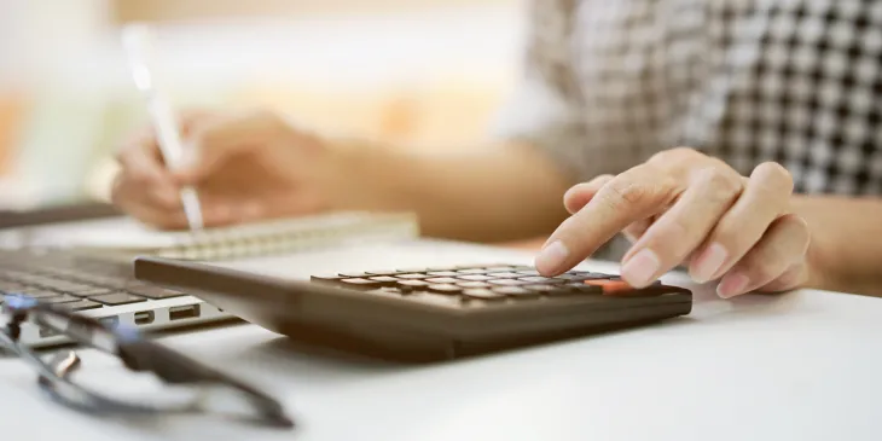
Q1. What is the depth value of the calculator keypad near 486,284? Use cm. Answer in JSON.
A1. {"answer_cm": 44.5}

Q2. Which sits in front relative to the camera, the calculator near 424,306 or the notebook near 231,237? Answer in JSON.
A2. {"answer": "calculator"}

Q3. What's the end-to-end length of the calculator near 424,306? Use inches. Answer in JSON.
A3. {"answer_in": 6.7}

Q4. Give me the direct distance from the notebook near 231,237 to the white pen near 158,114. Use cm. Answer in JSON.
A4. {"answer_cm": 18.0}

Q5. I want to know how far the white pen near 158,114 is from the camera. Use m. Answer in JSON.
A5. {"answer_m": 0.817}

